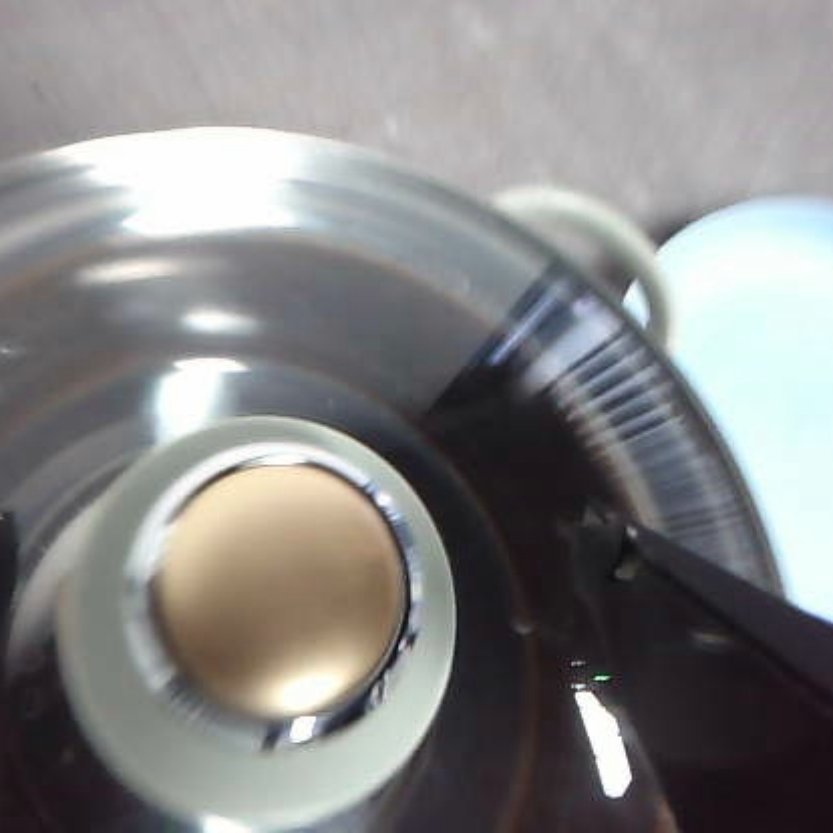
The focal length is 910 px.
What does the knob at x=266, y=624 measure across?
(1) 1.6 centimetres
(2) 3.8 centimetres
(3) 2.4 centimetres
2
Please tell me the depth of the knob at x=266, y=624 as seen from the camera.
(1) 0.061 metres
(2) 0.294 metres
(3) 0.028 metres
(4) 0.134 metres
4
